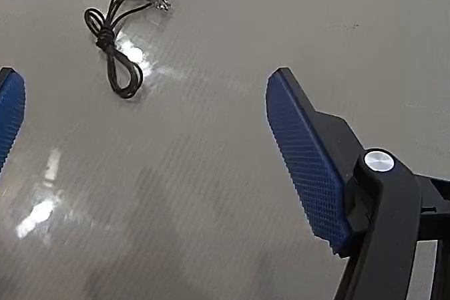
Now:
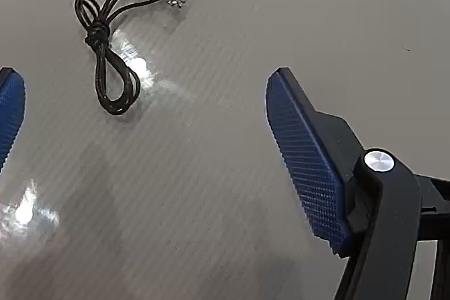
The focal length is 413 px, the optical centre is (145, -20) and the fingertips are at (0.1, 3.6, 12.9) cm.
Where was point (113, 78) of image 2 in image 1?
[121, 71]
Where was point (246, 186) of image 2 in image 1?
[244, 168]
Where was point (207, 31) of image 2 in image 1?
[194, 27]
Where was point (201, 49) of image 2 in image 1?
[191, 42]
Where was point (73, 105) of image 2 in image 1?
[85, 105]
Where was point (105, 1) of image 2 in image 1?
[107, 11]
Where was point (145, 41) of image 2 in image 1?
[143, 38]
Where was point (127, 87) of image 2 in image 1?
[133, 77]
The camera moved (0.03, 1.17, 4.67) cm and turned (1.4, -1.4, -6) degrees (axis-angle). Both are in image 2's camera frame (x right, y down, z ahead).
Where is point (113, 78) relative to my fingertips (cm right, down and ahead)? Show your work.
In image 1: (121, 71)
Lens distortion: small
Without the rotation = (121, 71) rotated by (-1.4, 1.4, 6) degrees = (121, 79)
Parallax in x = 121 - 113 = 8 px, too small to triangulate
Depth: about 16.6 cm
Right of the camera = (x - centre x) * depth / focal length = (113 - 145) * 16.6 / 413 = -1.3 cm
Down from the camera = (y - centre y) * depth / focal length = (78 - (-20)) * 16.6 / 413 = 3.9 cm
From the fingertips = (right, down, depth) - fingertips = (-1.3, 3.9, 16.6) - (0.1, 3.6, 12.9) = (-1.4, 0.3, 3.7) cm
Between the fingers? no
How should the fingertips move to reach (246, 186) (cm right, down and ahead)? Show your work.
In image 1: (244, 168)
Lens distortion: too large to triangulate
Depth: about 13.6 cm
Right of the camera: about 3.8 cm
Down from the camera: about 7.7 cm
From the fingertips = (right, down, depth) - fingertips = (3.8, 7.7, 13.6) - (0.1, 3.6, 12.9) = (3.7, 4.1, 0.7) cm
Between the fingers? no
